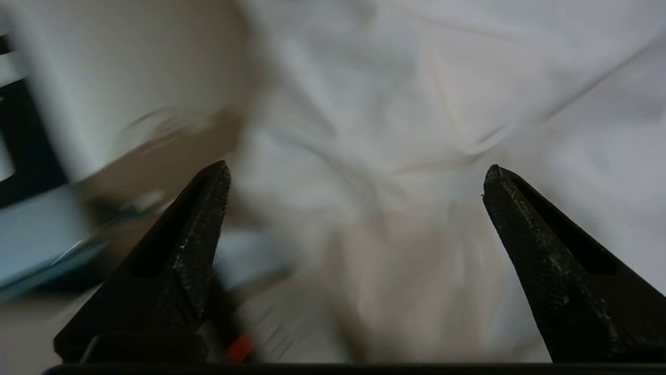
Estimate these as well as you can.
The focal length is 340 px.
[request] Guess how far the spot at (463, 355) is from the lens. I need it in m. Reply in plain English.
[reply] The distance between the camera and the spot at (463, 355) comes out to 0.168 metres.
